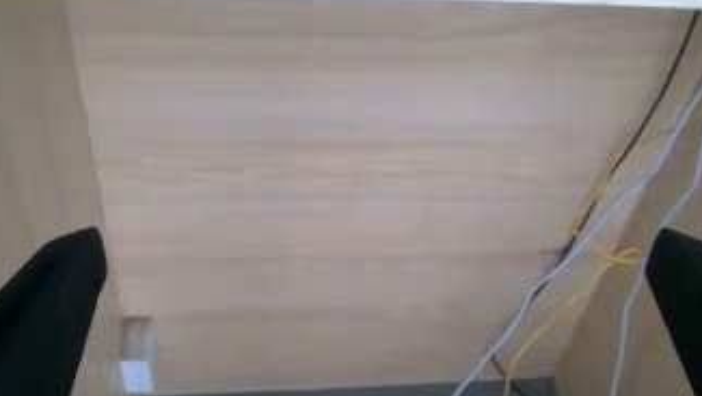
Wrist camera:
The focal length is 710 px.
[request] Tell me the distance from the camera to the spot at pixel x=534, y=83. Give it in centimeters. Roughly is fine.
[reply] 87 cm
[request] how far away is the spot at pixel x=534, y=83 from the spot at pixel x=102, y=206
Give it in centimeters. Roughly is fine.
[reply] 53 cm
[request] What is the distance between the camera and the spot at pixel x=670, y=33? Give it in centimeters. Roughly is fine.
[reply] 86 cm
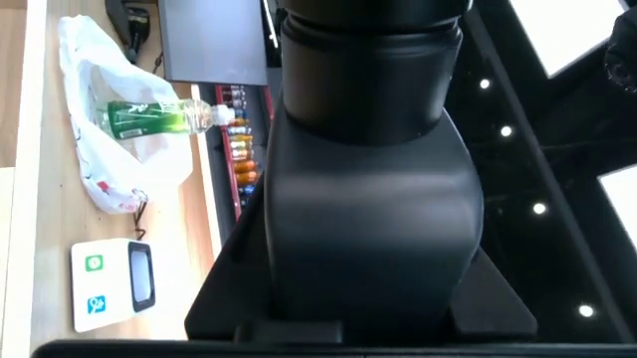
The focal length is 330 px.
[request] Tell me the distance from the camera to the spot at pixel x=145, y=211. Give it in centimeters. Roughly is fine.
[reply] 79 cm
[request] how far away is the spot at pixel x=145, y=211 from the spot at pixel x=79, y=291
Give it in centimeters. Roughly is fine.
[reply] 48 cm
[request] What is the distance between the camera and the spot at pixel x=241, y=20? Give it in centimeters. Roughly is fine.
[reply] 93 cm
